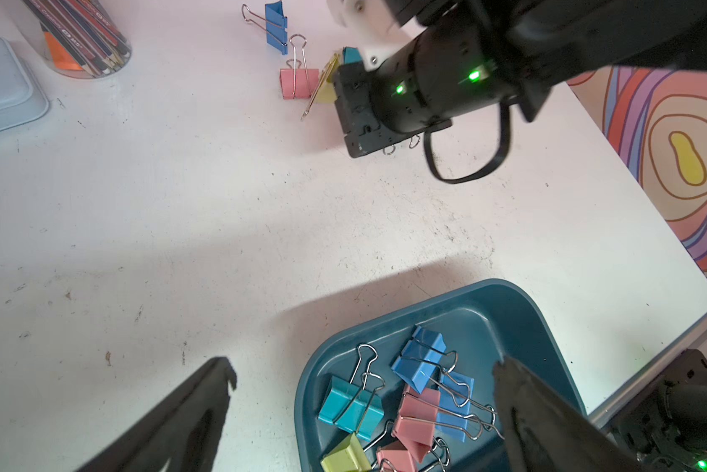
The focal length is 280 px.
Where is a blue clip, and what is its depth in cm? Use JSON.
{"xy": [415, 364], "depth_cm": 27.8}
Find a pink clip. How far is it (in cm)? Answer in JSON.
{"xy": [413, 432], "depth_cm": 24.6}
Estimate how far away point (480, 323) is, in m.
0.33
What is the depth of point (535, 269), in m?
0.38
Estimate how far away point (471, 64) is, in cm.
15.7
